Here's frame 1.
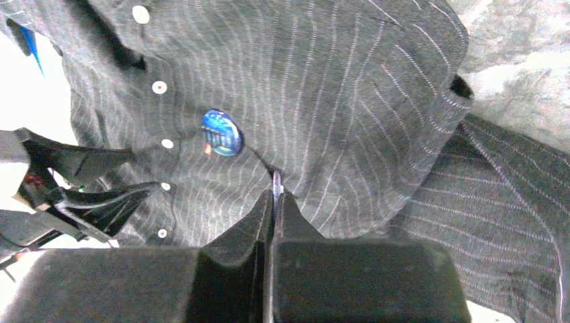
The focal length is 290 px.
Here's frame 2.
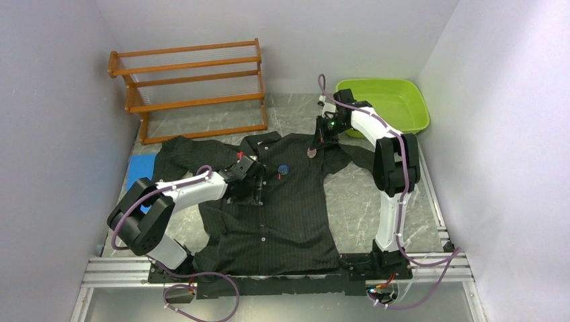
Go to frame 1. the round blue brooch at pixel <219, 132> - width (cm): 4.6
